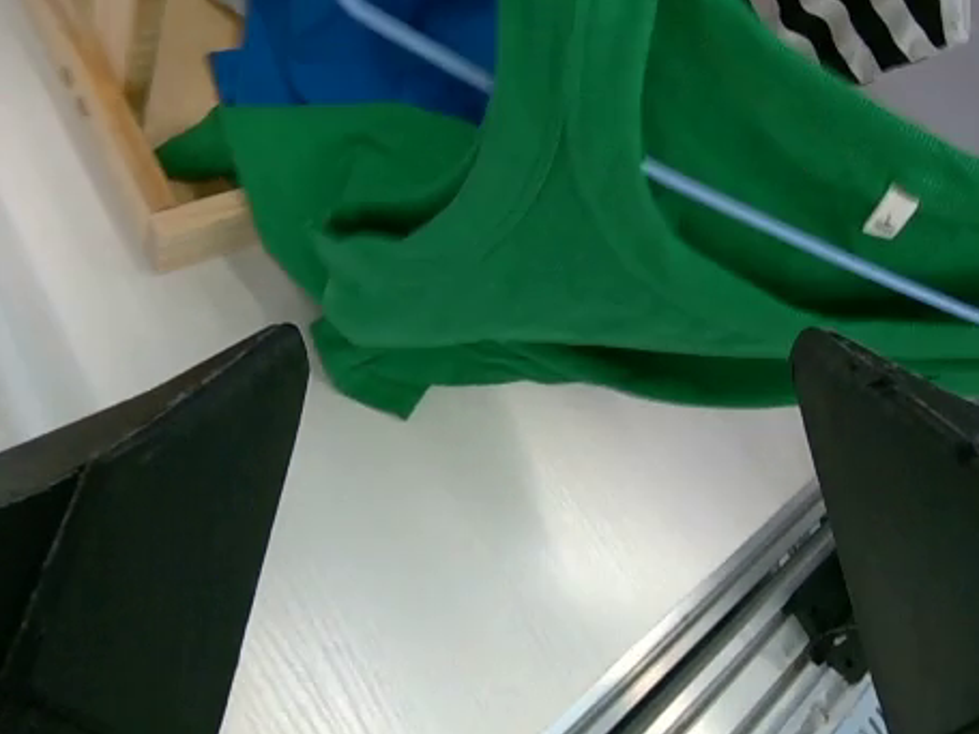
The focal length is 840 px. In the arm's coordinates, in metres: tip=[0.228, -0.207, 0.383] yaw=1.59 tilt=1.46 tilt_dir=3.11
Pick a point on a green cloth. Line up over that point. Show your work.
Green cloth: pixel (503, 252)
Where the gripper would land: (239, 632)
Gap right in the image ≈ 0.036 m
Gap up in the image ≈ 0.100 m
Image right, in the arm's axes = (cos(yaw), sin(yaw)) = (cos(1.59), sin(1.59)) = (-0.019, 1.000)
Image up, in the arm's axes = (-sin(yaw), cos(yaw)) = (-1.000, -0.019)
Move = gap right * image right + gap up * image up = 0.036 * (-0.019, 1.000) + 0.100 * (-1.000, -0.019) = (-0.101, 0.034) m
New position = tip + move = (0.228, -0.207) + (-0.101, 0.034) = (0.127, -0.173) m
Length of the move = sqrt((-0.101)^2 + 0.034^2) = 0.107 m
Lined up before moving (within 0.02 m)? 0.107 >= 0.02, so no
